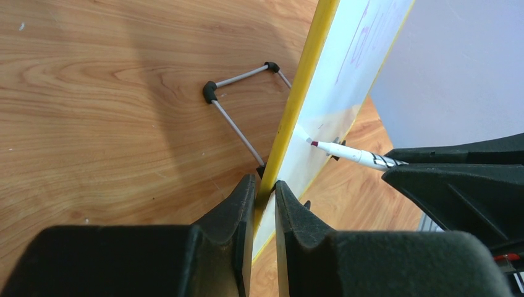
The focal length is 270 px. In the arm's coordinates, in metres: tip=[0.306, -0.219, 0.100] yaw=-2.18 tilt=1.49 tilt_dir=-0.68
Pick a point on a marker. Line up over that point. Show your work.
Marker: pixel (368, 159)
Going straight down, the gripper lands at: (265, 184)
Offset right in the image ≈ 0.059 m
Offset up in the image ≈ 0.026 m
Image right, in the arm's axes = (cos(yaw), sin(yaw)) = (cos(-2.18), sin(-2.18)) = (-0.572, -0.820)
Image up, in the arm's axes = (-sin(yaw), cos(yaw)) = (0.820, -0.572)
Move = offset right × image right + offset up × image up = 0.059 × (-0.572, -0.820) + 0.026 × (0.820, -0.572) = (-0.012, -0.063) m
Goal = tip + move = (0.306, -0.219) + (-0.012, -0.063) = (0.294, -0.282) m
Distance to move = √((-0.012)² + (-0.063)²) = 0.064 m
Lined up already (within 0.02 m)? 0.064 ≥ 0.02, so no
